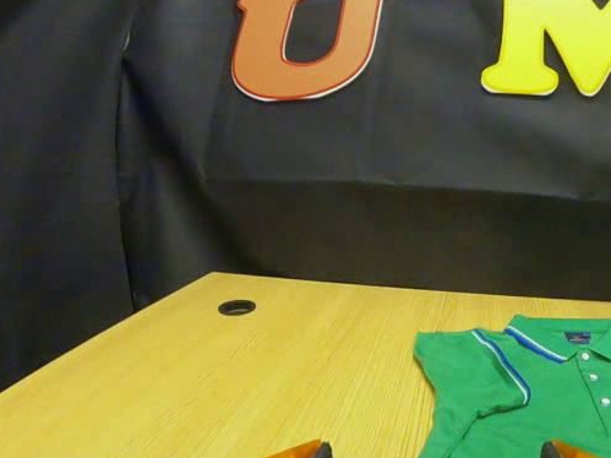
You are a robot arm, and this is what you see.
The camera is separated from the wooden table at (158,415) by 329 millimeters.
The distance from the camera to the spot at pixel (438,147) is 512 millimeters.
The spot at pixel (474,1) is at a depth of 460 millimeters.
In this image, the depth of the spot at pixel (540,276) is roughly 490 millimeters.
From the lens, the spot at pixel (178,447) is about 282 millimeters away.
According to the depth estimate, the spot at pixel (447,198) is 520 millimeters from the camera.
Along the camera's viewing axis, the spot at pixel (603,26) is 379 millimeters out.
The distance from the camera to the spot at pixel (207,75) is 643 millimeters.
